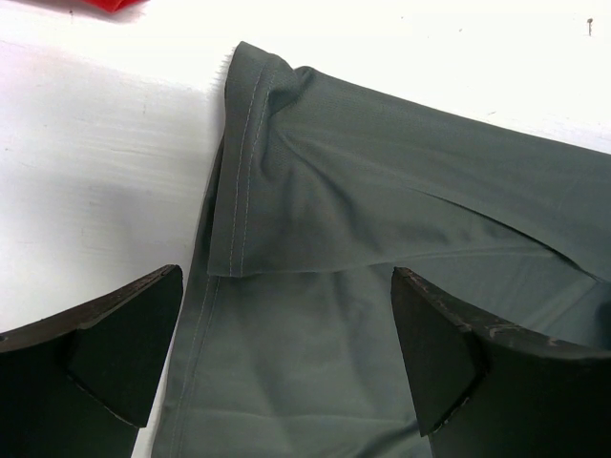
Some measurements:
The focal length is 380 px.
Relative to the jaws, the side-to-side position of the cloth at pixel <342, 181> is 3.1 cm to the right.
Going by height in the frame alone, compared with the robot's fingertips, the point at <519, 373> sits lower.
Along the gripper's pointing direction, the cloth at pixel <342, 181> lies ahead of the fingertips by 8.6 cm.
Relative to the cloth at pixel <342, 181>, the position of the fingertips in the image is lower.
